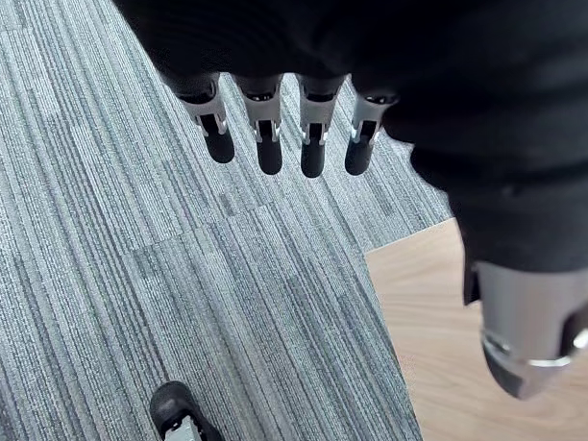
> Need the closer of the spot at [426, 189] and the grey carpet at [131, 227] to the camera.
the grey carpet at [131, 227]
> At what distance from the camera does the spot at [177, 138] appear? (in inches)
about 21.8 inches
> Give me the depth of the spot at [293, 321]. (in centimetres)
about 50.9 centimetres
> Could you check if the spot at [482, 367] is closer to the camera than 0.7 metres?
yes
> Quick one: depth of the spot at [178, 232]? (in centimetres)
about 50.4 centimetres
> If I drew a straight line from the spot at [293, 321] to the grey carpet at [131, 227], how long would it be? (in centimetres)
about 31.4 centimetres
